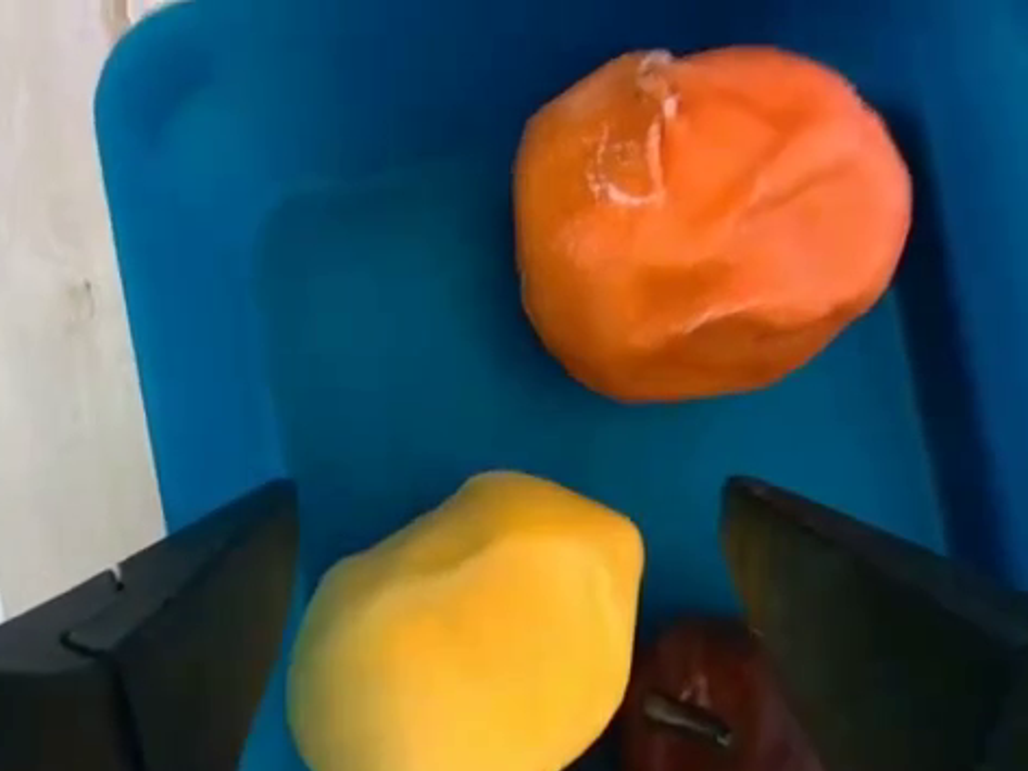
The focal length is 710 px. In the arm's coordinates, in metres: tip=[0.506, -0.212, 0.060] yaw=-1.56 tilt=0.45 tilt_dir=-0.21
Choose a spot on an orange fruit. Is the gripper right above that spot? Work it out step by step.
Orange fruit: pixel (713, 181)
Spot straight below the gripper: (495, 493)
Offset right in the image ≈ 0.033 m
Offset up in the image ≈ 0.053 m
Image right, in the arm's axes = (cos(yaw), sin(yaw)) = (cos(-1.56), sin(-1.56)) = (0.011, -1.000)
Image up, in the arm's axes = (-sin(yaw), cos(yaw)) = (1.000, 0.011)
Move = offset right × image right + offset up × image up = 0.033 × (0.011, -1.000) + 0.053 × (1.000, 0.011) = (0.053, -0.032) m
Target = tip + move = (0.506, -0.212) + (0.053, -0.032) = (0.559, -0.244) m
Distance to move = √(0.053² + (-0.032)²) = 0.062 m
Lined up (within 0.02 m)? 0.062 ≥ 0.02, so no
